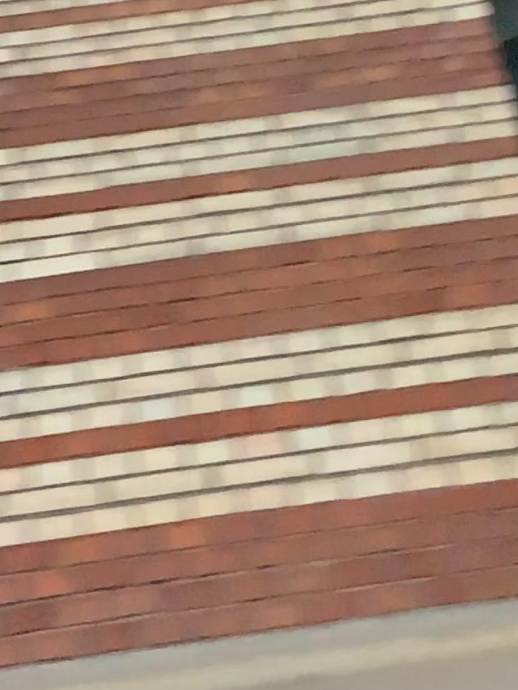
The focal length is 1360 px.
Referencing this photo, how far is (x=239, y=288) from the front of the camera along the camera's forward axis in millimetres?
3700

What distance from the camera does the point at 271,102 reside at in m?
4.06

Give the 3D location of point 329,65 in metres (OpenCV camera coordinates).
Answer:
(0.22, -0.86, 4.13)

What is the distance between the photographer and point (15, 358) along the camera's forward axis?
3.64 m

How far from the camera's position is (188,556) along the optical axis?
3302 millimetres

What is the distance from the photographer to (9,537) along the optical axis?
337 cm

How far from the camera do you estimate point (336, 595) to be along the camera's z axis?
3.22 m

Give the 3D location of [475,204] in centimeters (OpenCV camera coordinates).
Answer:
(61, -39, 379)

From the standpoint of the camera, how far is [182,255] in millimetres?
3777

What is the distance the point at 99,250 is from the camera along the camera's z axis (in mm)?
3813

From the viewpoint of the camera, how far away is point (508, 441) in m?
3.39
